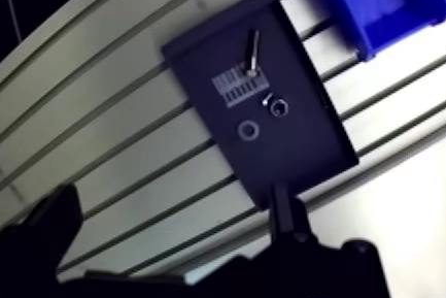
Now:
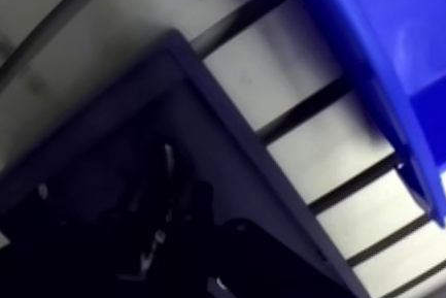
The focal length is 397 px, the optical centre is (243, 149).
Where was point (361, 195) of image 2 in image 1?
[342, 75]
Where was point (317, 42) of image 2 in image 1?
[324, 0]
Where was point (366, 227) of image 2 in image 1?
[346, 95]
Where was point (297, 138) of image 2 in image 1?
[313, 41]
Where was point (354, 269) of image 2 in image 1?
[343, 123]
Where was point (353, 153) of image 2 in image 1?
[338, 53]
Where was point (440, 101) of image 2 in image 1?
[376, 28]
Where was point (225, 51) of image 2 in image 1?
out of view
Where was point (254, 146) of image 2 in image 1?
[296, 35]
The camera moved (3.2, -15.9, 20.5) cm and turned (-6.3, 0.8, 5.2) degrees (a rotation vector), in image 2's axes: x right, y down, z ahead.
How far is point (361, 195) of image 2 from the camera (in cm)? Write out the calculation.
Match in image 1: (342, 75)
Lens distortion: too large to triangulate
Depth ~ 20.0 cm
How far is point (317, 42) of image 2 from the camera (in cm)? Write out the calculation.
Match in image 1: (324, 0)
Lens distortion: too large to triangulate
Depth ~ 16.1 cm
